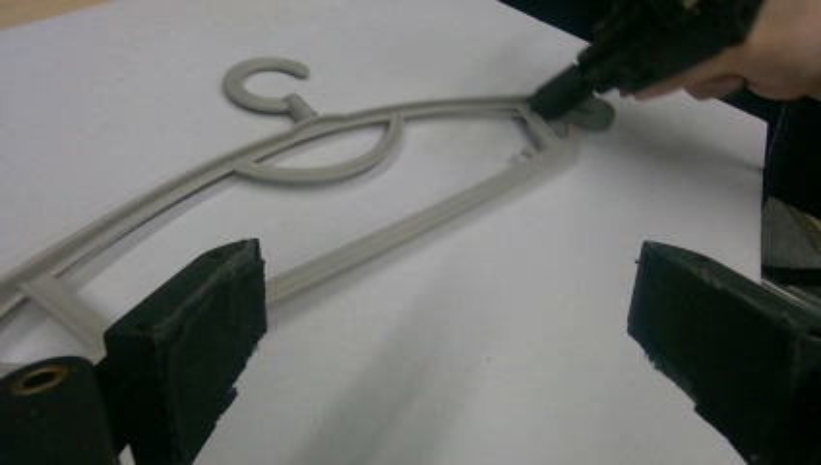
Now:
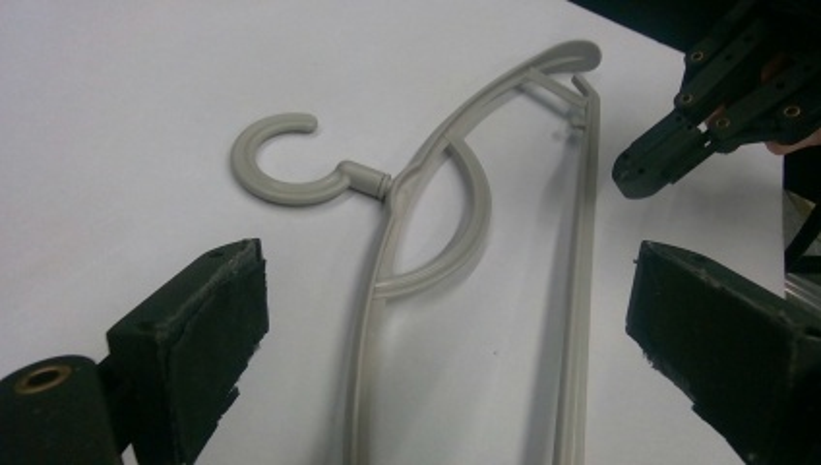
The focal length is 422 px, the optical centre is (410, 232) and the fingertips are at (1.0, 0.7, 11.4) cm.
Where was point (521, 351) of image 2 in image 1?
[511, 356]
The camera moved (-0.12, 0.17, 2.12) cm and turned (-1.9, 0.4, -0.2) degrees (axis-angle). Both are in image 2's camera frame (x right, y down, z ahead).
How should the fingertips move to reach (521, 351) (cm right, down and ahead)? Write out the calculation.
Match in image 1: (511, 356)
Lens distortion: small
Without the rotation = (511, 356) rotated by (1.9, -0.4, 0.2) degrees = (507, 341)
Shift in x = 507 - 521 = -14 px
Pixels from centre = 507 - 410 = 97 px
Depth = (focal length * move right - pixels from centre * move ahead) / shift = (422 * (-0.12) - 97 * 2.12) / (-14) = (-50.64 - 205.64) / (-14) = -256.28 / (-14) = 18.3 cm
Right of the camera = (x - centre x) * depth / focal length = (521 - 410) * 18.3 / 422 = 4.8 cm
Down from the camera = (y - centre y) * depth / focal length = (351 - 232) * 18.3 / 422 = 5.2 cm
Offset = (right, down, depth) - fingertips = (4.8, 5.2, 18.3) - (1.0, 0.7, 11.4) = (3.8, 4.5, 6.9) cm
Would the fingertips close on that exact spot? no
